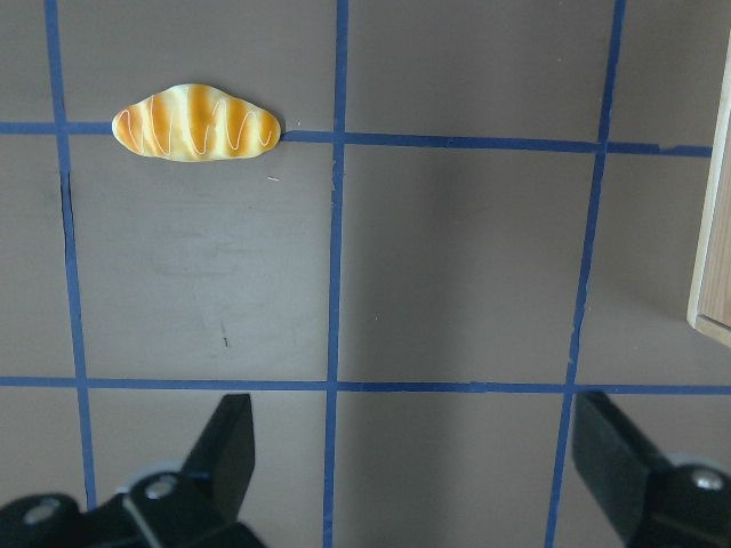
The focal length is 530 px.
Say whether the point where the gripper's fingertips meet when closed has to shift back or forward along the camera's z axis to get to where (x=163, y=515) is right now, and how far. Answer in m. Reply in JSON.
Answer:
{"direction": "back", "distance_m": 0.069}

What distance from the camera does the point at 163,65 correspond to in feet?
1.437

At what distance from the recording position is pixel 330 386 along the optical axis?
510 mm

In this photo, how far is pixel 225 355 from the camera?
498 mm

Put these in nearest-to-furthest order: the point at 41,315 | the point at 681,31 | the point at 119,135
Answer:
the point at 119,135 < the point at 681,31 < the point at 41,315

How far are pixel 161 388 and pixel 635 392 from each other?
18.06 inches

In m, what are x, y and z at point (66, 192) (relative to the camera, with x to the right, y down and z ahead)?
(-0.264, -0.069, 0.457)

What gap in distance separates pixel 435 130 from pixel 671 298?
0.275m

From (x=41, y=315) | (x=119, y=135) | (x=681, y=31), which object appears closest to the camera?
(x=119, y=135)

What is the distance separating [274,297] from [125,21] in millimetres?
258

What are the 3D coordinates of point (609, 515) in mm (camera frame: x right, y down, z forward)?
(54, 56, 123)

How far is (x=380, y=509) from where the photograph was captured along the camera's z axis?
0.543 metres

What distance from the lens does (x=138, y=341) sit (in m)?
0.491

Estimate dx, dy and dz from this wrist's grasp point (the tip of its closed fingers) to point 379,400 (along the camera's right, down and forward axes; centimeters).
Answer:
(-0.7, 8.5, 35.7)

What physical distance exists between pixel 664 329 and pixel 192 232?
45.0 cm

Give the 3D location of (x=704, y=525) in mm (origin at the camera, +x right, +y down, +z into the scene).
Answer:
(53, 41, 86)

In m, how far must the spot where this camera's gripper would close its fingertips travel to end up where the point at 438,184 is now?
0.336

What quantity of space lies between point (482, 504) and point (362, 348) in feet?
0.691

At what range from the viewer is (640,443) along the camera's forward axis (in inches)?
4.53

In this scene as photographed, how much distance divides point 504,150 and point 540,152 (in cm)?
3.3

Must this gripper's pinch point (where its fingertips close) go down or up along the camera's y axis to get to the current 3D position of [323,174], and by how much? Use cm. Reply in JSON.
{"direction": "up", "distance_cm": 12.4}

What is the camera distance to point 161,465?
0.521 m

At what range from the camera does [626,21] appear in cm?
44.8

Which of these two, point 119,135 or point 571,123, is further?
point 571,123

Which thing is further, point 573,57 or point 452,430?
point 452,430

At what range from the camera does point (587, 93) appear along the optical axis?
46.0cm
